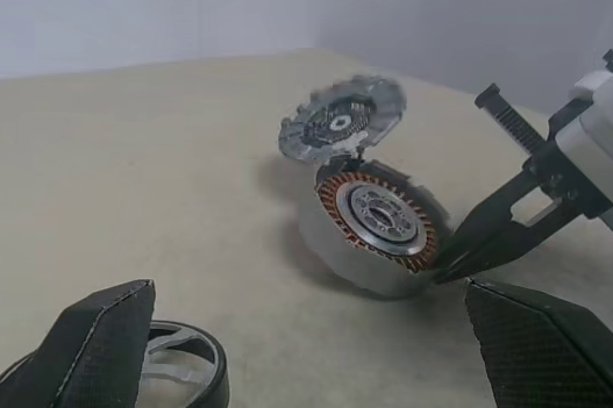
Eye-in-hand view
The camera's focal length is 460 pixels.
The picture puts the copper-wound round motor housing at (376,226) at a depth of 0.24 m.
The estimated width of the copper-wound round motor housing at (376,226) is 0.08 m.
